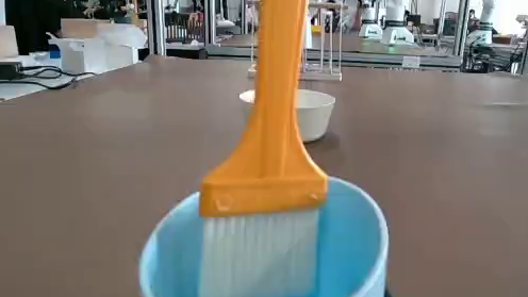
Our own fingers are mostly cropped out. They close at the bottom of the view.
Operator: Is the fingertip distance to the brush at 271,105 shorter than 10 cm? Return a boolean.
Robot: true
